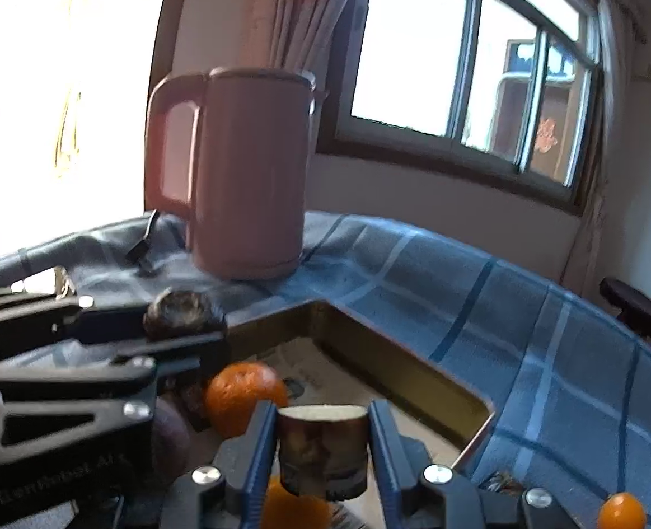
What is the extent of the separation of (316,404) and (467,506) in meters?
0.16

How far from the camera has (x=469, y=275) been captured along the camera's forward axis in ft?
1.17

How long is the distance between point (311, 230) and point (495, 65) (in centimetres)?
150.6

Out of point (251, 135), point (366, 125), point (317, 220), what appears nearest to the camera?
point (251, 135)

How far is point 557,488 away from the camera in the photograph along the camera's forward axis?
148mm

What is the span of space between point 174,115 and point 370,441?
1.322 feet

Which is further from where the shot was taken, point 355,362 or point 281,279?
point 281,279

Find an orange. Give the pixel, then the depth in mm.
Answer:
(246, 397), 163 mm

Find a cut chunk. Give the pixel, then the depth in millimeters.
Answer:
(323, 450), 94 millimeters

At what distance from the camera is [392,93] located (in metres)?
1.21

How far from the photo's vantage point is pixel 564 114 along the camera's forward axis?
161.7 cm

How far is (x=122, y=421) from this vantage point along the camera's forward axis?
0.211 ft

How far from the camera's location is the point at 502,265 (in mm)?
363

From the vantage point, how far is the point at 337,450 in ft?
0.31

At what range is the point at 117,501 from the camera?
5.4cm

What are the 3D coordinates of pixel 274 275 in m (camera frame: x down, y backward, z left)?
(0.012, -0.374, 0.056)

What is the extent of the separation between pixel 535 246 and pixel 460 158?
0.81 meters

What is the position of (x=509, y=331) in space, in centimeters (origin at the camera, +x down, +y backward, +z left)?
(6.1, -30.3, -18.5)

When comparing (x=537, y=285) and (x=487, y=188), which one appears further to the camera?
(x=487, y=188)
